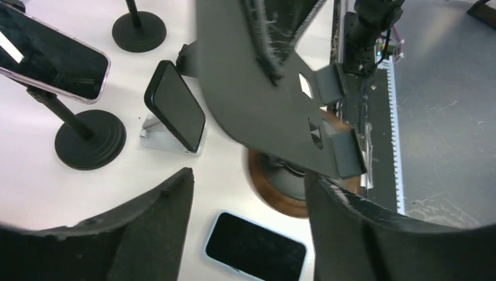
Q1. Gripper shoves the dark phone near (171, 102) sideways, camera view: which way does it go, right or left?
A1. Left

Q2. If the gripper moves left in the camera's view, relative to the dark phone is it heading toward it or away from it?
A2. Toward it

